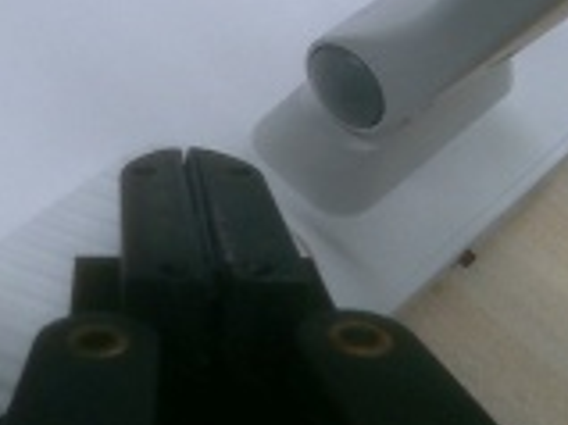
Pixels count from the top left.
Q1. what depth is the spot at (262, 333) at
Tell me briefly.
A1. The depth is 7.9 cm.

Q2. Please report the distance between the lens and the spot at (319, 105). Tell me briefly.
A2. Roughly 12.0 cm.

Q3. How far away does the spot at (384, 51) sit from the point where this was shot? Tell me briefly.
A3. 10.2 cm or so.

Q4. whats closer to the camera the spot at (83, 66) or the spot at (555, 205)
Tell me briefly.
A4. The spot at (83, 66) is in front.

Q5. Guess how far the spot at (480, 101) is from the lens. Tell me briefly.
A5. 13.6 cm or so.

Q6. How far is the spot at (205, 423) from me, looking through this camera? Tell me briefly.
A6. Close to 8.0 cm.

